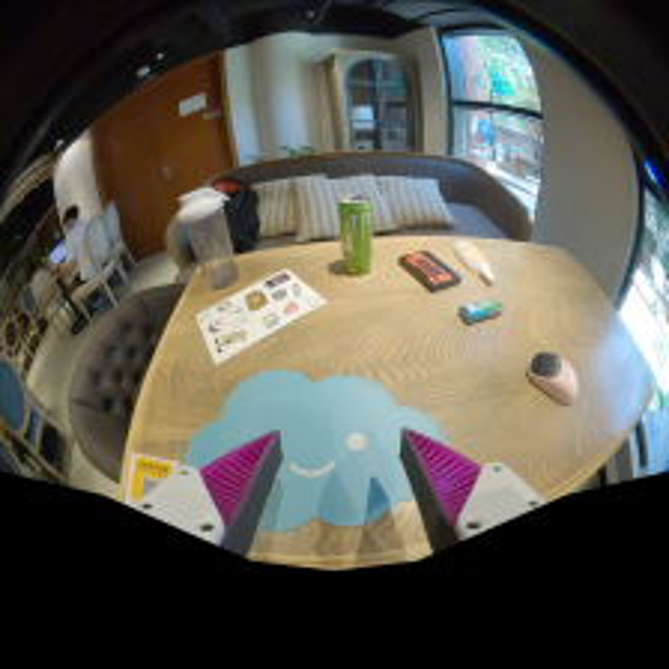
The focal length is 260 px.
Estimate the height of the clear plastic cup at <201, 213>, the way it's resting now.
20.7 centimetres
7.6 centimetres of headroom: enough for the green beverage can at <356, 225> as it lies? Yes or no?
no
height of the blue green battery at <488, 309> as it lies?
2.3 centimetres
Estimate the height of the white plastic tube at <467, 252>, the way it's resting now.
2.4 centimetres
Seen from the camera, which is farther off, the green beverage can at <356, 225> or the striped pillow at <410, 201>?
the striped pillow
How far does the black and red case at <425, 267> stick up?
1.7 centimetres
